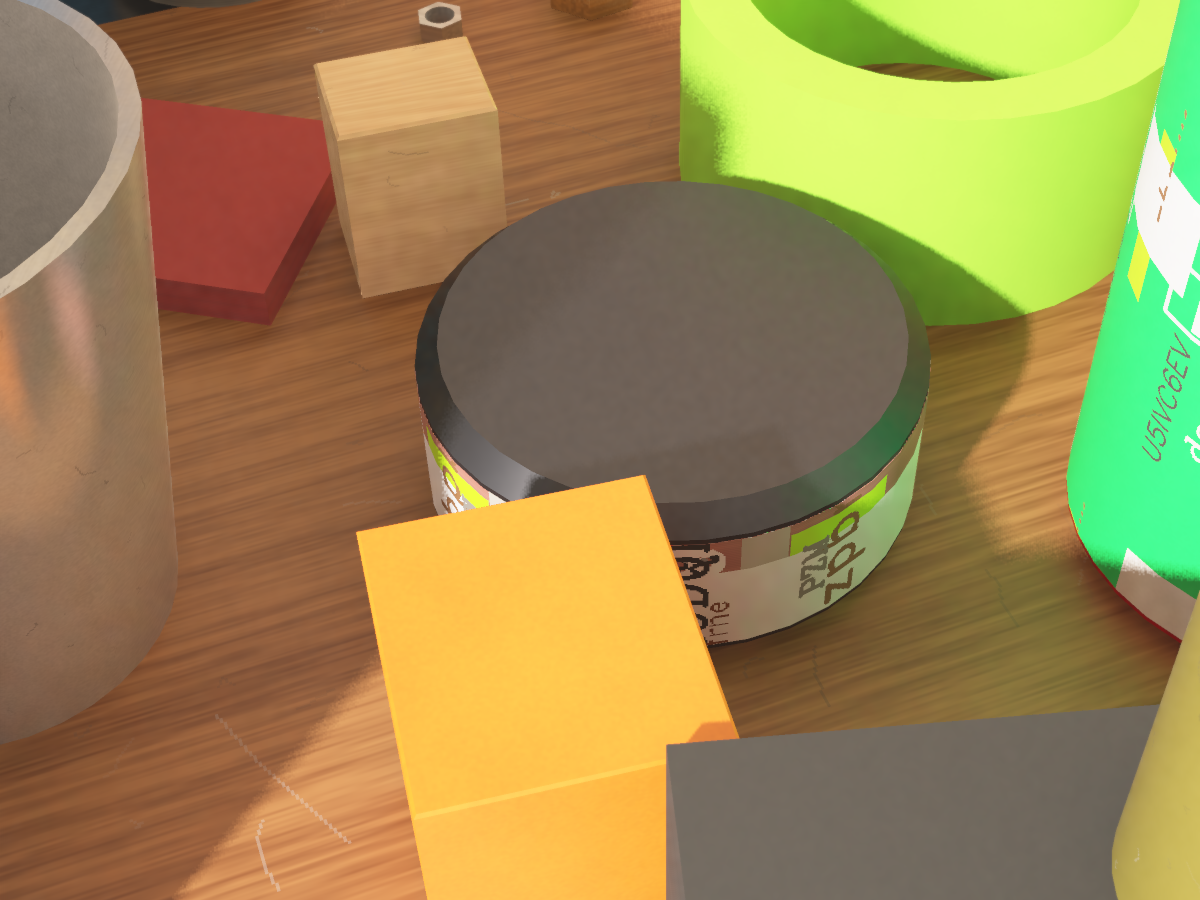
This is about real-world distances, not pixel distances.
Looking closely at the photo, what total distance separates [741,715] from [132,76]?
13.2 centimetres

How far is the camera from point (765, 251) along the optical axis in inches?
11.98

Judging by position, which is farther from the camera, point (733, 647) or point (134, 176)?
point (733, 647)

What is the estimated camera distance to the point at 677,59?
1.327 feet

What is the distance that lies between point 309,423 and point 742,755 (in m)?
0.151

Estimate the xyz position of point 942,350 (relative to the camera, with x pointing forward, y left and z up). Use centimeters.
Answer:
(33.7, -6.5, 1.9)

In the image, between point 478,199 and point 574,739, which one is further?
point 478,199

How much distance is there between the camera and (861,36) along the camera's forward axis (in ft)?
1.296

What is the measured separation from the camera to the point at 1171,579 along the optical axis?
0.277 metres

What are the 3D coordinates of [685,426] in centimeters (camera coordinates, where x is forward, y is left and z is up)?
(27.6, -1.3, 0.4)

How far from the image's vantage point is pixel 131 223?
23.6 cm

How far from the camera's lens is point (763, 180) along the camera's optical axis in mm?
334

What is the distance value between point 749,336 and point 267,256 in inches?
4.26

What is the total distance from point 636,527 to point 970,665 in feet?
0.273

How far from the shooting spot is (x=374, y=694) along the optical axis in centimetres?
28.6

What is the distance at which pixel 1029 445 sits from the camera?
0.319 metres

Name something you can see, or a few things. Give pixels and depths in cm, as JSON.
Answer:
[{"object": "nut", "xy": [440, 22], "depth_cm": 41.6}]

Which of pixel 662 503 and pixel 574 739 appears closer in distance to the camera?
pixel 574 739
